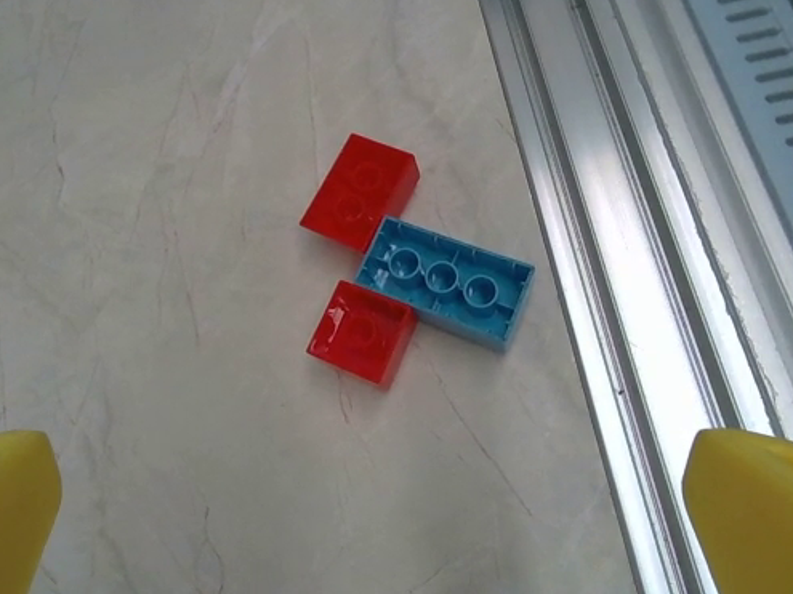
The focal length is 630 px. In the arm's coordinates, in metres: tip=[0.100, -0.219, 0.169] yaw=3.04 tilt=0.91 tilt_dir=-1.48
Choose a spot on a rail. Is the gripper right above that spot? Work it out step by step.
Rail: pixel (631, 210)
Spot straight below the gripper: (471, 496)
Gap right in the picture: about 0.074 m
Gap up in the picture: about 0.108 m
Picture right, in the arm's axes = (cos(yaw), sin(yaw)) = (cos(3.04), sin(3.04)) = (-0.995, 0.101)
Picture up, in the arm's axes = (-sin(yaw), cos(yaw)) = (-0.101, -0.995)
Move = gap right * picture right + gap up * picture up = 0.074 * (-0.995, 0.101) + 0.108 * (-0.101, -0.995) = (-0.085, -0.100) m
New position = tip + move = (0.100, -0.219) + (-0.085, -0.100) = (0.015, -0.319) m
Distance to move = sqrt((-0.085)^2 + (-0.100)^2) = 0.131 m
Lined up (within 0.02 m)? 0.131 >= 0.02, so no
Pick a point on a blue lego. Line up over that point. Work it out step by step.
Blue lego: pixel (444, 282)
Spot straight below the gripper: (471, 496)
Gap right in the picture: about -0.003 m
Gap up in the picture: about 0.077 m
Picture right, in the arm's axes = (cos(yaw), sin(yaw)) = (cos(3.04), sin(3.04)) = (-0.995, 0.101)
Picture up, in the arm's axes = (-sin(yaw), cos(yaw)) = (-0.101, -0.995)
Move = gap right * picture right + gap up * picture up = -0.003 * (-0.995, 0.101) + 0.077 * (-0.101, -0.995) = (-0.005, -0.077) m
New position = tip + move = (0.100, -0.219) + (-0.005, -0.077) = (0.095, -0.296) m
Distance to move = sqrt((-0.005)^2 + (-0.077)^2) = 0.077 m
Lined up before the move (within 0.02 m)? 0.077 >= 0.02, so no
